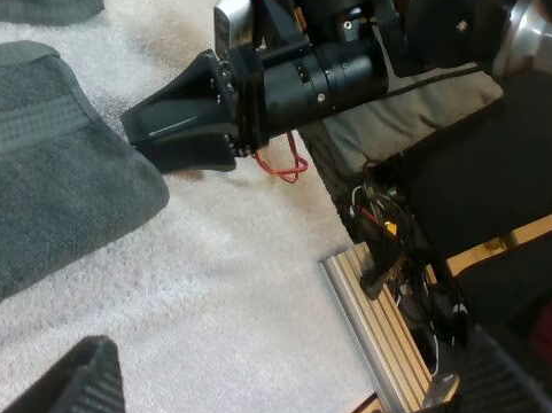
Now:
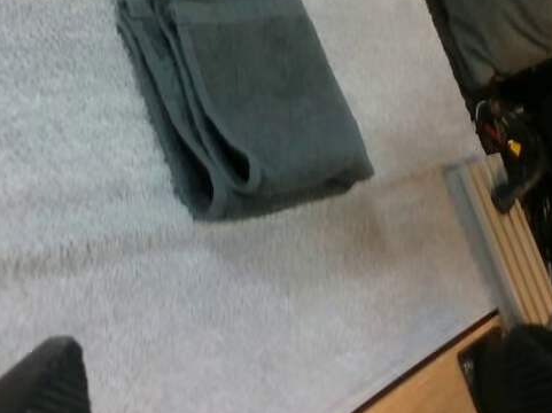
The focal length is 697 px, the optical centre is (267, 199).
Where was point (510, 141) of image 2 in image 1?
[386, 222]
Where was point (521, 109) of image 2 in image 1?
[394, 191]
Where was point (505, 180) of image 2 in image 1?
[372, 267]
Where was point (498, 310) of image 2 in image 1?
[376, 393]
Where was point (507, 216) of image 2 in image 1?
[377, 302]
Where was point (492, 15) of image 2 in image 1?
[359, 108]
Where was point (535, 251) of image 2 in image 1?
[406, 332]
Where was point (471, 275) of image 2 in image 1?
[347, 362]
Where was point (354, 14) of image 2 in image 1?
hidden
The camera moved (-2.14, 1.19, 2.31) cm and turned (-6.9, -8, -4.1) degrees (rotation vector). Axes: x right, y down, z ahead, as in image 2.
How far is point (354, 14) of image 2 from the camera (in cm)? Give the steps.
Same point in image 1: hidden, so can't triangulate
Depth by eye ≈ 56.5 cm
